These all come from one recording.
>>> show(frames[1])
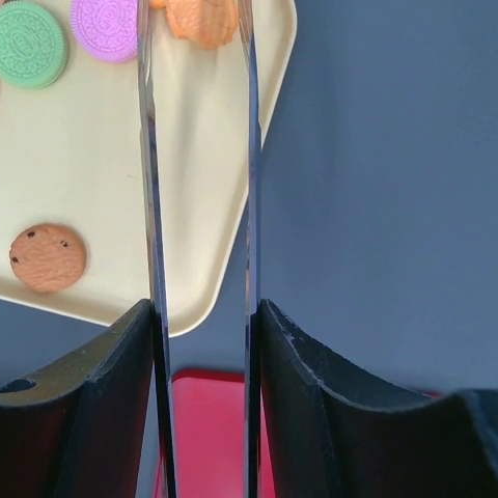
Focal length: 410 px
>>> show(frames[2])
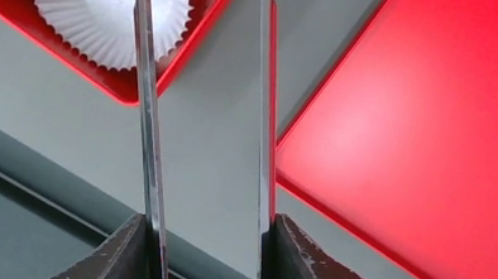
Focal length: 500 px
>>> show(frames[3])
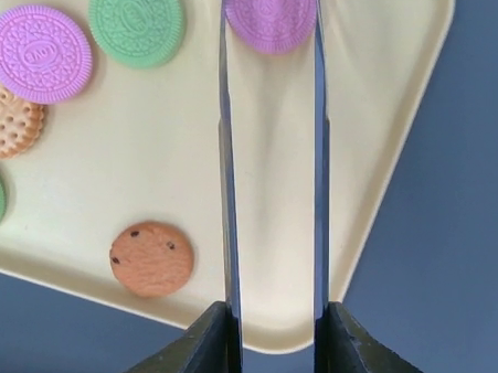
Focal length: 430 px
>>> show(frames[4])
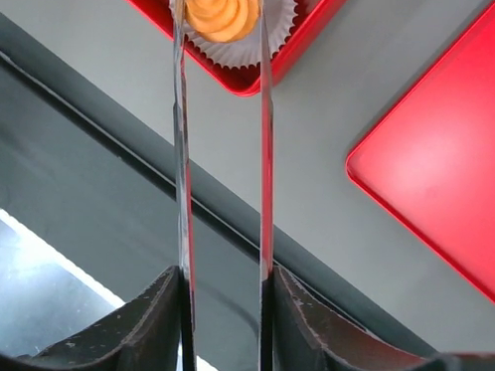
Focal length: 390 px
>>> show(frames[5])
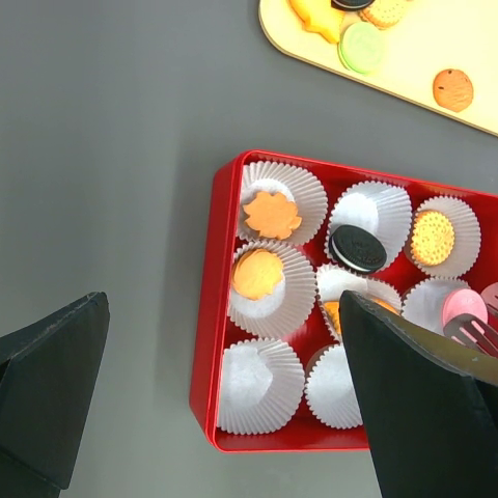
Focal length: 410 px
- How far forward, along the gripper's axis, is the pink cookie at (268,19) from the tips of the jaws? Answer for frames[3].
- Around 12.9 cm to go.
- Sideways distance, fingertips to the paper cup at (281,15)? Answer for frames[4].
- Roughly 2.9 cm right.
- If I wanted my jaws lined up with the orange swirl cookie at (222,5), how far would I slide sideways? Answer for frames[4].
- About 0.2 cm left, I think.
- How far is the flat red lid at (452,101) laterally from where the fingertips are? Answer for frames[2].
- Maybe 12.8 cm right.
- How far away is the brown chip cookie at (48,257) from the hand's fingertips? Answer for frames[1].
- About 13.2 cm from the brown chip cookie at (48,257).
